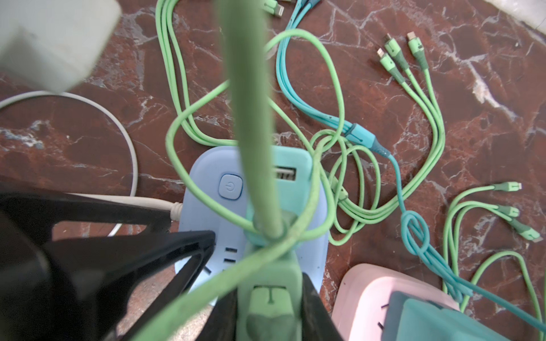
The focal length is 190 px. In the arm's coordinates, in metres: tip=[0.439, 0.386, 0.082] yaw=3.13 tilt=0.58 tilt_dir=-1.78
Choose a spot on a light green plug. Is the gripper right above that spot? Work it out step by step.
Light green plug: pixel (270, 298)
Where the gripper would land: (263, 281)
Error right in the image ≈ -0.001 m
Error up in the image ≈ 0.005 m (as if seen from straight overhead; perspective puts the point's pixel below the landing spot)
Image right, in the arm's axes = (cos(yaw), sin(yaw)) = (cos(3.13), sin(3.13)) = (-1.000, 0.012)
Image up, in the arm's axes = (-sin(yaw), cos(yaw)) = (-0.012, -1.000)
Move = error right × image right + error up × image up = -0.001 × (-1.000, 0.012) + 0.005 × (-0.012, -1.000) = (0.001, -0.005) m
Goal = tip + move = (0.439, 0.386) + (0.001, -0.005) = (0.440, 0.381) m
Length of the move = √(0.001² + (-0.005)²) = 0.005 m
Lined up (within 0.02 m)? 0.005 < 0.02, so yes
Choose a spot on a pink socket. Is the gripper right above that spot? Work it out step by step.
Pink socket: pixel (369, 298)
Where the gripper would land: (263, 281)
Error right in the image ≈ 0.084 m
Error up in the image ≈ -0.034 m
Image right, in the arm's axes = (cos(yaw), sin(yaw)) = (cos(3.13), sin(3.13)) = (-1.000, 0.012)
Image up, in the arm's axes = (-sin(yaw), cos(yaw)) = (-0.012, -1.000)
Move = error right × image right + error up × image up = 0.084 × (-1.000, 0.012) + (-0.034) × (-0.012, -1.000) = (-0.084, 0.035) m
Goal = tip + move = (0.439, 0.386) + (-0.084, 0.035) = (0.355, 0.421) m
Length of the move = √((-0.084)² + 0.035²) = 0.091 m
Lined up (within 0.02 m)? 0.091 ≥ 0.02, so no
